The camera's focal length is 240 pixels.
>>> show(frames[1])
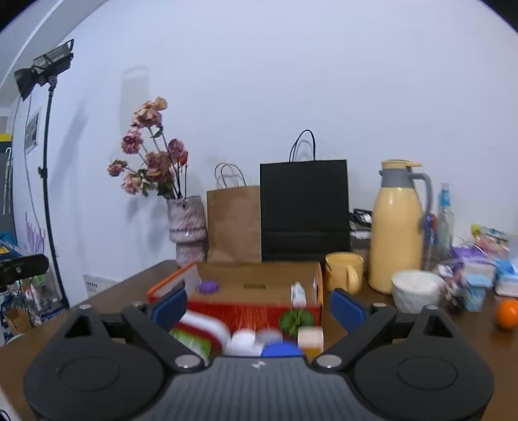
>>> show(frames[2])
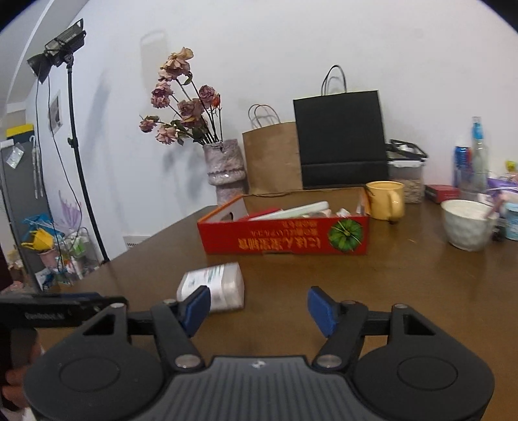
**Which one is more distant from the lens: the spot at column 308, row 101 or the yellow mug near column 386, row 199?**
The spot at column 308, row 101 is the farther one.

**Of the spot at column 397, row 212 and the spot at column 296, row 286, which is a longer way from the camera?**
The spot at column 397, row 212 is more distant.

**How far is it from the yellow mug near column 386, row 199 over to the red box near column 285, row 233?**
Somewhere around 26.4 cm.

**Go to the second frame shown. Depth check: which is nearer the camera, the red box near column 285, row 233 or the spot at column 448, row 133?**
The red box near column 285, row 233 is closest.

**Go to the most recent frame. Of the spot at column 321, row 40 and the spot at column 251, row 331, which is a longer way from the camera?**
It's the spot at column 321, row 40.

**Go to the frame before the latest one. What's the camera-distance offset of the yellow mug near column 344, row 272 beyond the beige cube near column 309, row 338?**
18.9 cm, approximately.

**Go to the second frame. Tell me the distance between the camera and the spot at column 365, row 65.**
Maybe 57.0 cm.

